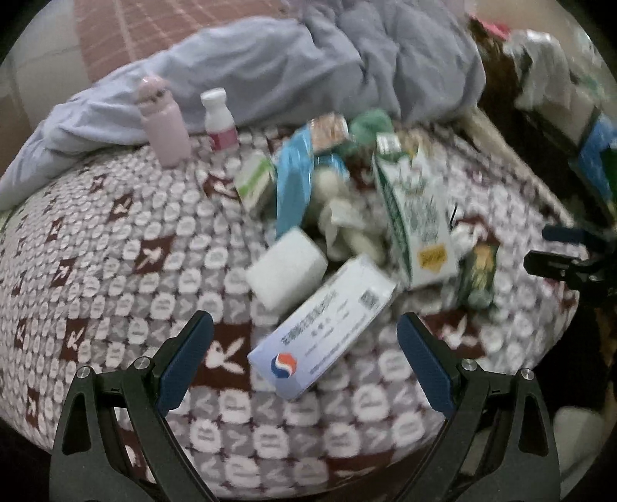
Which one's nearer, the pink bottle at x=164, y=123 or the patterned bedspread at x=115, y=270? The patterned bedspread.
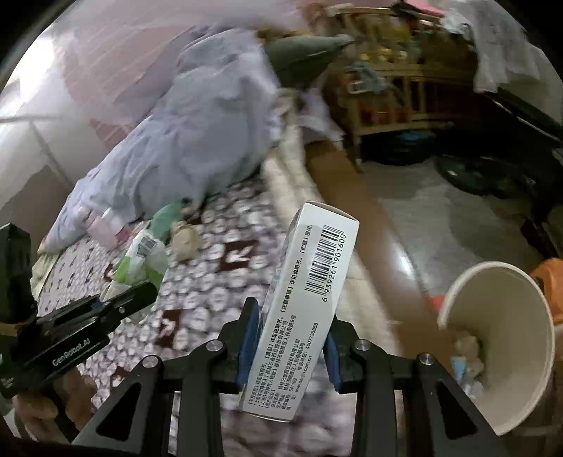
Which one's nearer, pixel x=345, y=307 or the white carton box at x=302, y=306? The white carton box at x=302, y=306.
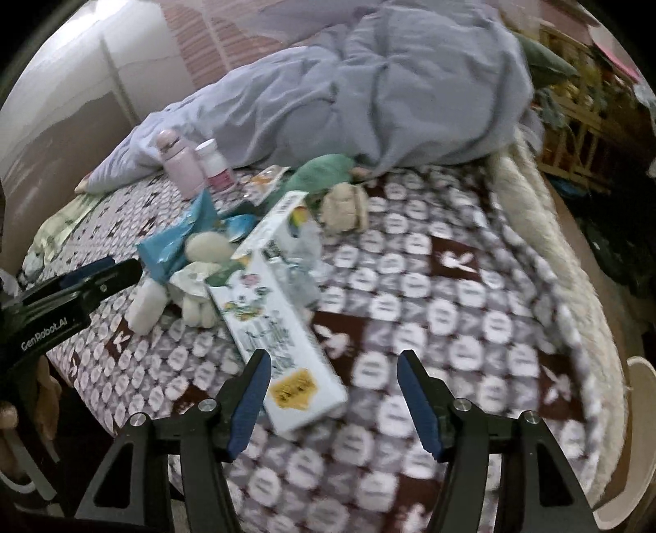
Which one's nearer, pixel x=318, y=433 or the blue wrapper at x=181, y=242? Pixel x=318, y=433.
